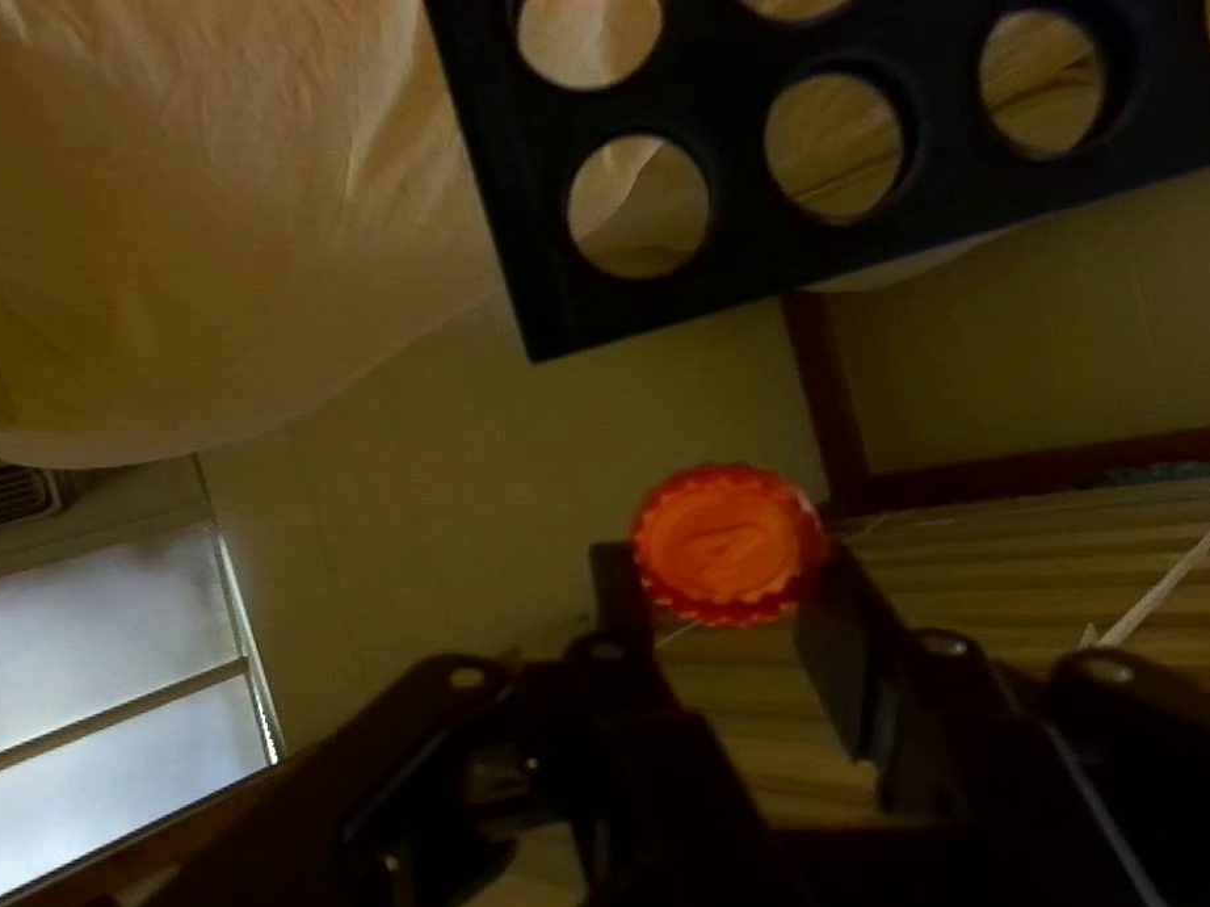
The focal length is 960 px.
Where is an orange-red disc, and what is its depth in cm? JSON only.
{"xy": [731, 546], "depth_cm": 15.6}
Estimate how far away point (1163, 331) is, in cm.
154.5
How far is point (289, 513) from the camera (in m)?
1.372
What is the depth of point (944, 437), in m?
1.893
